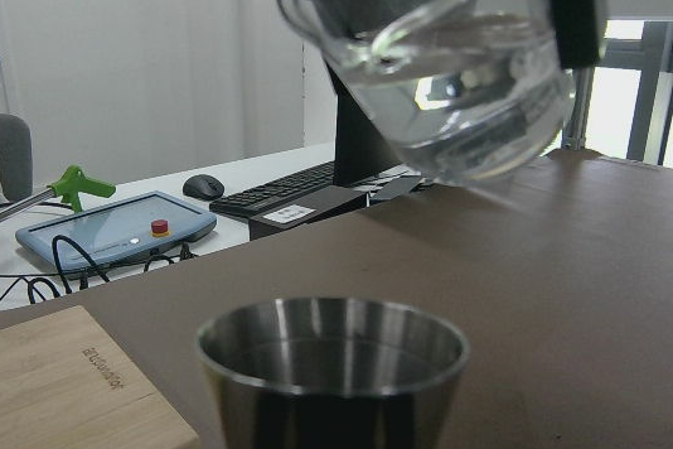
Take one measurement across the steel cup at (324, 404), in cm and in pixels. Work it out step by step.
Actual size ≈ 3.8 cm
Edges: (217, 404), (450, 404)
Size in pixels = 450 - 217 = 233 px
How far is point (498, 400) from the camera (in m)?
0.46
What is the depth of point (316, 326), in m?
0.12
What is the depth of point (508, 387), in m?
0.47
